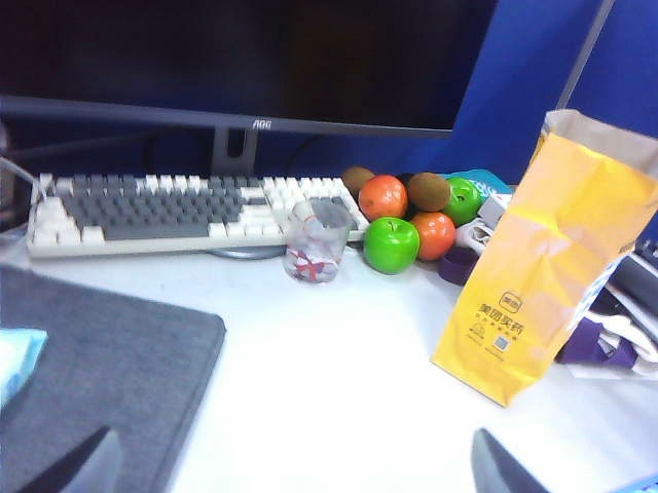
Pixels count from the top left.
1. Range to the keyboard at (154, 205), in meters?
About 0.612 m
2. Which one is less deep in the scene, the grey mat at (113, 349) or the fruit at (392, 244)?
The grey mat
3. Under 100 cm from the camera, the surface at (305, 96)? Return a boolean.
True
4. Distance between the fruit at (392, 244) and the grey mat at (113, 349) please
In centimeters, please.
About 36.8 cm
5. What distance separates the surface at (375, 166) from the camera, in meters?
About 0.870 m
